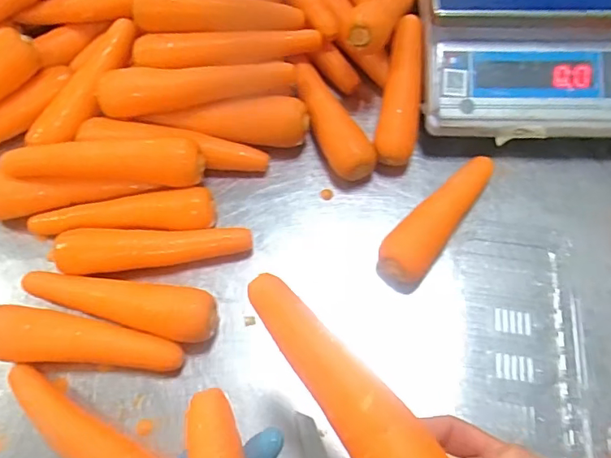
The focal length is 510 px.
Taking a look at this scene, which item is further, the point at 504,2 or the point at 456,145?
the point at 456,145

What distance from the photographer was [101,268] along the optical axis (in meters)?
0.487

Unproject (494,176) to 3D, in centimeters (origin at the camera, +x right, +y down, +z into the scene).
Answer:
(20.3, -5.6, 54.2)

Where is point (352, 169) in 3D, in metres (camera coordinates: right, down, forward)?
(0.048, -0.062, 0.521)

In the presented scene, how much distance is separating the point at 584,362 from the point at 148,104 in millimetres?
488

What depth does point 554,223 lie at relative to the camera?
0.520 meters

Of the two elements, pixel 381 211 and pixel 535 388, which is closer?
pixel 535 388

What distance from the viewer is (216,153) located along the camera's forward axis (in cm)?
52.3

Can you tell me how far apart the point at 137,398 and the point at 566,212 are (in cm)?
45.8

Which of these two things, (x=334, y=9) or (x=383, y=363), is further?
(x=334, y=9)

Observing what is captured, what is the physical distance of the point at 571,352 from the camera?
0.446 m

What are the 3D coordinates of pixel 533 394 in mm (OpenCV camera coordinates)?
(201, 146, 445)

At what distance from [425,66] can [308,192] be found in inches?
7.19

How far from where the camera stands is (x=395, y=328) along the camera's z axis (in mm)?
473

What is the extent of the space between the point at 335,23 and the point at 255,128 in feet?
0.497

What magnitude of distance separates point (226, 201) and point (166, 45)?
17.8 centimetres

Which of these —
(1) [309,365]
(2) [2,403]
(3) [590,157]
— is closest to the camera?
(1) [309,365]

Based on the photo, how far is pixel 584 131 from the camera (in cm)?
52.5

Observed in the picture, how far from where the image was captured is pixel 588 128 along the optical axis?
52.4cm

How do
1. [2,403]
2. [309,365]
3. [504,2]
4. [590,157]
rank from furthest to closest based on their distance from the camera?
[590,157] → [504,2] → [2,403] → [309,365]

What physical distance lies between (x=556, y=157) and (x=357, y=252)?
250mm

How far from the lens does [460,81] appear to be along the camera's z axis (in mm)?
524

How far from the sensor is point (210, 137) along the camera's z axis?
54.1 cm
